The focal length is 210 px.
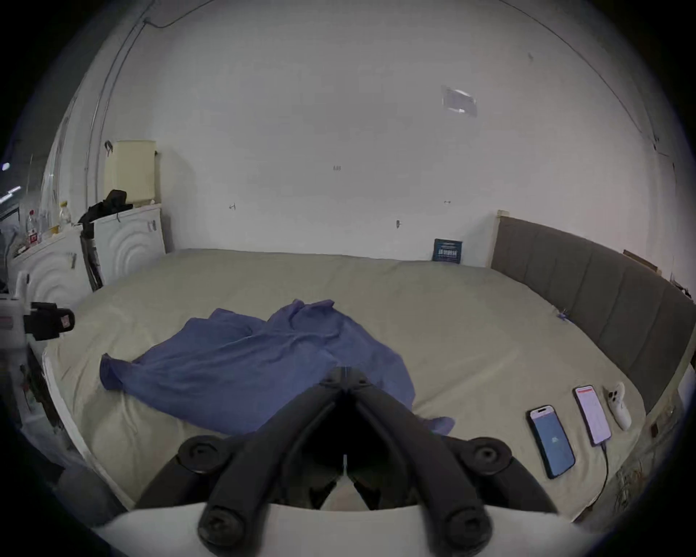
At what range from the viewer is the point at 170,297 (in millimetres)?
521

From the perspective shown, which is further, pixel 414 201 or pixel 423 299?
pixel 414 201

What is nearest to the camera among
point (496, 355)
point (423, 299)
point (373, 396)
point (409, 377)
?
point (373, 396)

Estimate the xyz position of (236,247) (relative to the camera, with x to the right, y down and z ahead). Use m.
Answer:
(-0.703, -0.198, 1.169)

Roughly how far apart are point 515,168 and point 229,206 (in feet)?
5.84

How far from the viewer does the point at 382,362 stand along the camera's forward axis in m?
0.35

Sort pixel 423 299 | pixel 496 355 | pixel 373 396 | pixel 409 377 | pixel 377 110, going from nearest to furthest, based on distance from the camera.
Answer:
pixel 373 396
pixel 409 377
pixel 496 355
pixel 423 299
pixel 377 110

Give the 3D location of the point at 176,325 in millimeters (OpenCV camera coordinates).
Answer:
(-440, 119, 400)

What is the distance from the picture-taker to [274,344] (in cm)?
39.5

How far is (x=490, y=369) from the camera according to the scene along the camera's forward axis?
332 mm

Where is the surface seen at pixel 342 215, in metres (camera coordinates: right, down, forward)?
(-0.031, -0.341, 1.068)

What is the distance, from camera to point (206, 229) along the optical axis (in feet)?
3.72

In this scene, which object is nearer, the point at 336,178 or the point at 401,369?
the point at 401,369

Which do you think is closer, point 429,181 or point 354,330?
point 354,330

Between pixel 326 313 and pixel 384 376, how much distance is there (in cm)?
22.9

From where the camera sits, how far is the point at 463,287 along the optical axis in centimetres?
69.8

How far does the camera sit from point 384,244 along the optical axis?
1.11 m

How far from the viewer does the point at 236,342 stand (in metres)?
0.37

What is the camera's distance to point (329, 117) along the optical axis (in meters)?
0.88

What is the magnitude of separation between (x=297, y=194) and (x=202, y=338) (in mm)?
892

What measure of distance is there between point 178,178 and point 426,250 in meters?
1.72

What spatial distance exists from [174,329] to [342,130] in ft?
3.66

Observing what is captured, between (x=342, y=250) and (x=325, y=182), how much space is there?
1.255 feet
